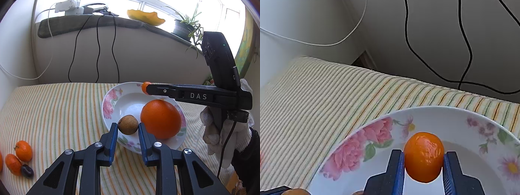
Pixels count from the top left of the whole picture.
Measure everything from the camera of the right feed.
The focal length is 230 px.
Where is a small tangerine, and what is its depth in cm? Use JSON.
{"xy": [424, 156], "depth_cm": 12.1}
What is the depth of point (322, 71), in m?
0.339
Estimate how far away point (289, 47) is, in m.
0.413
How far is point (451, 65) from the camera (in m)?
0.430
